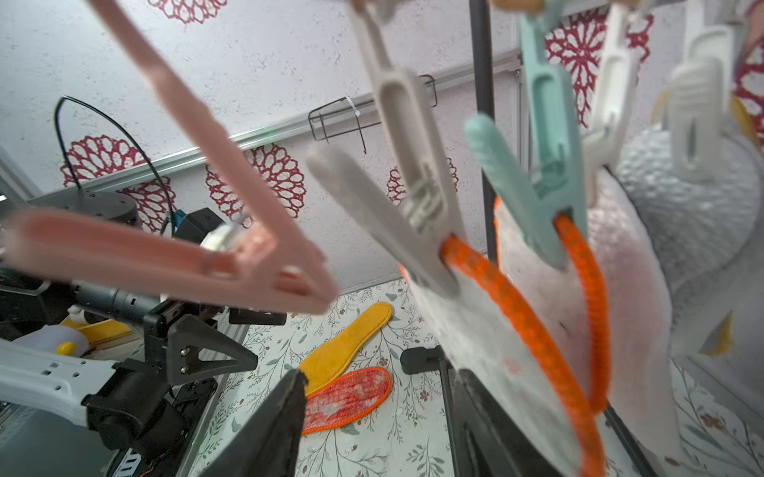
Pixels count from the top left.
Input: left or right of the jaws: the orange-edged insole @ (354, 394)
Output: Left, judging by the image.
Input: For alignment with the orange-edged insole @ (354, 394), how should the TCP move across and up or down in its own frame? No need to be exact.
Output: The gripper should go 4 centimetres left and 32 centimetres down.
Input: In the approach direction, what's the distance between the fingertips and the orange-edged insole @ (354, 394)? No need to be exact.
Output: Approx. 21 centimetres.
